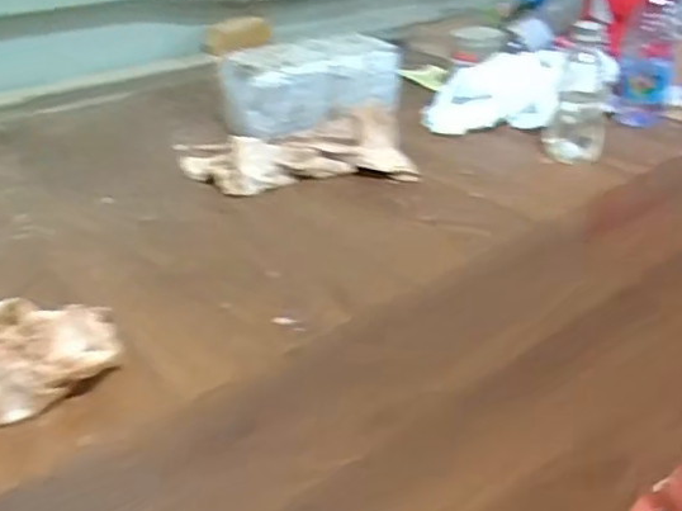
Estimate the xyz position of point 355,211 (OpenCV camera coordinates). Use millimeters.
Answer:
(17, -49, 795)

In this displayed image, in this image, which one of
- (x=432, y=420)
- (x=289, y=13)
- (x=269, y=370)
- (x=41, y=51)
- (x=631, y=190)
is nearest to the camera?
(x=432, y=420)

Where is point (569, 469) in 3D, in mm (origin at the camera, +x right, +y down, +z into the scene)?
(139, 129, 446)

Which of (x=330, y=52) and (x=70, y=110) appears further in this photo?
(x=70, y=110)

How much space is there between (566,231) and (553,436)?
0.31 metres

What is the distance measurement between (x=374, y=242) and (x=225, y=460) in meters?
0.32

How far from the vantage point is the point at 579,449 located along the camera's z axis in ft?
1.52

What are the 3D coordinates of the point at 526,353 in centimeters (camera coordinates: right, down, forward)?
(14.3, 7.4, 56.2)

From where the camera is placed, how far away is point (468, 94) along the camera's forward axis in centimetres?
104.9

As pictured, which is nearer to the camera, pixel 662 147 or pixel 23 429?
pixel 23 429

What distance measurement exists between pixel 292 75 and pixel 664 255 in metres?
0.51

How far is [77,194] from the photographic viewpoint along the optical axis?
2.826 feet

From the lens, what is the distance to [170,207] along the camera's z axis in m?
0.81

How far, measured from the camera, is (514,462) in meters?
0.45

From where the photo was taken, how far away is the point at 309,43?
966 millimetres

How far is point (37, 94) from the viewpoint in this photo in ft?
3.78

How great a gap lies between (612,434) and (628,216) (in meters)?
0.34

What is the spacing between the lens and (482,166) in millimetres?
893

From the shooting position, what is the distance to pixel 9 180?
0.89m

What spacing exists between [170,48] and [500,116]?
0.64 metres

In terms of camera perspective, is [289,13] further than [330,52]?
Yes

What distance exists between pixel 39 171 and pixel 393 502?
676 mm

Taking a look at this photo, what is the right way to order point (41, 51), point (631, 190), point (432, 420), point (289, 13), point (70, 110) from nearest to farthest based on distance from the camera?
point (432, 420) < point (631, 190) < point (70, 110) < point (41, 51) < point (289, 13)
